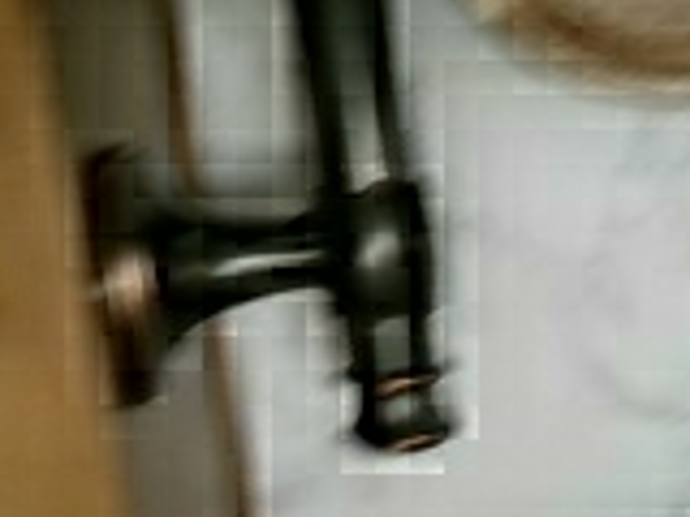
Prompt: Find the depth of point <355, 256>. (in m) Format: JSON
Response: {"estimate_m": 0.263}

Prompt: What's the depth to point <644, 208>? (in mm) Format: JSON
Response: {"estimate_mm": 340}

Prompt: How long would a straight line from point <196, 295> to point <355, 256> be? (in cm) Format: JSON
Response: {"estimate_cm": 3.2}

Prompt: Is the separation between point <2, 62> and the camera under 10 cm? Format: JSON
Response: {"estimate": false}

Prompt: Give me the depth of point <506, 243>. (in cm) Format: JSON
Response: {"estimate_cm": 34.3}

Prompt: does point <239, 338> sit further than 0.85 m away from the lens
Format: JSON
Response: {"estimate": false}

